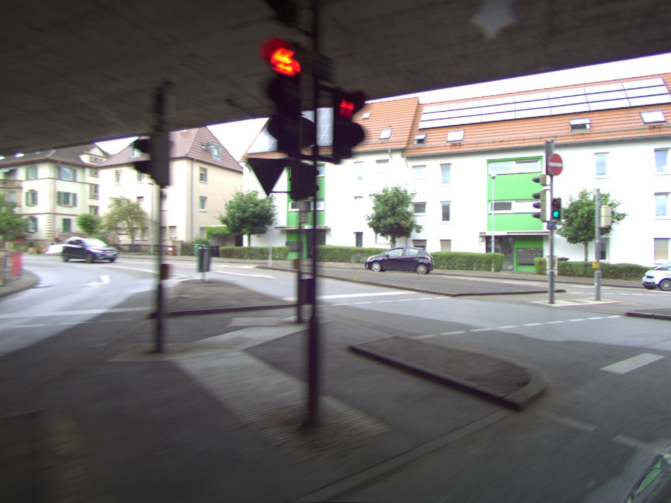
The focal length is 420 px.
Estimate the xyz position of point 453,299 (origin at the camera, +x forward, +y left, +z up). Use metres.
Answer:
(11.03, -3.12, -1.22)

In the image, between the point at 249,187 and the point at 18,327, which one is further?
the point at 249,187

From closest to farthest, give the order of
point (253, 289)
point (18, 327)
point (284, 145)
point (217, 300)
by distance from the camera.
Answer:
point (284, 145)
point (18, 327)
point (217, 300)
point (253, 289)

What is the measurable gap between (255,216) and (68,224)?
3100 centimetres

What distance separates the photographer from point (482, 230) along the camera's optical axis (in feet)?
94.4

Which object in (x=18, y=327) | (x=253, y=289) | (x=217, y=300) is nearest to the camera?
(x=18, y=327)

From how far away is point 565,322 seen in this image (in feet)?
26.4

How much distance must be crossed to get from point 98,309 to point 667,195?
110 ft

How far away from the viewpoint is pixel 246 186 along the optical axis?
122ft

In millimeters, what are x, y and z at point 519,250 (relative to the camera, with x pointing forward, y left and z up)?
(28686, -12726, 73)

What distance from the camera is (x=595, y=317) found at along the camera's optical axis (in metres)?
8.81

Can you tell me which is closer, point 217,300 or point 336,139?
point 336,139

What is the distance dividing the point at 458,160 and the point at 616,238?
11.3m

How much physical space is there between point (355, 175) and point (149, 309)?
2630 cm

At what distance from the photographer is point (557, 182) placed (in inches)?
1102

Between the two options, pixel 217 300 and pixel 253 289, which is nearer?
pixel 217 300

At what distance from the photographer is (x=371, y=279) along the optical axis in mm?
15026

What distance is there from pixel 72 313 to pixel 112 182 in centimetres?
4111

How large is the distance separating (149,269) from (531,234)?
79.3 feet

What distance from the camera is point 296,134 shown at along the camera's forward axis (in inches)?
126

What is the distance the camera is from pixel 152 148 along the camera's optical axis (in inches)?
206

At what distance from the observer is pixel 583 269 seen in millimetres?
25343

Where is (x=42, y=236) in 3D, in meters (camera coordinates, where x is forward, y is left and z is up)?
(48.70, 34.17, 1.68)
